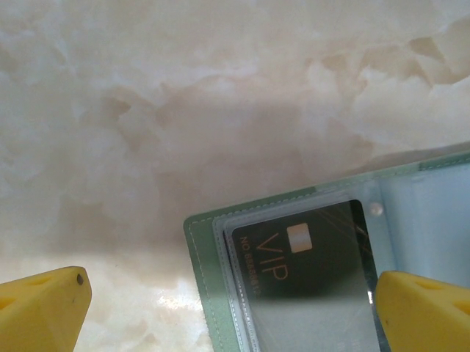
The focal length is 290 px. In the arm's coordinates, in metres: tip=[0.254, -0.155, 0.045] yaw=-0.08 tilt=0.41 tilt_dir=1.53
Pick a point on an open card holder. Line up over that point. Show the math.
Open card holder: at (202, 249)
Where the gripper would land: (233, 256)
Offset right in the picture ≈ -0.014 m
Offset up in the picture ≈ 0.001 m
Picture right, in the arm's axes = (cos(yaw), sin(yaw)) = (cos(-0.08), sin(-0.08)) = (0.997, -0.080)
Picture up, in the arm's axes = (-sin(yaw), cos(yaw)) = (0.080, 0.997)
Move = offset right × picture right + offset up × picture up = -0.014 × (0.997, -0.080) + 0.001 × (0.080, 0.997) = (-0.014, 0.002) m
Goal = tip + move = (0.254, -0.155) + (-0.014, 0.002) = (0.240, -0.153) m
Length of the move = √((-0.014)² + 0.002²) = 0.014 m
Lined up before moving (within 0.02 m)? 0.014 < 0.02, so yes
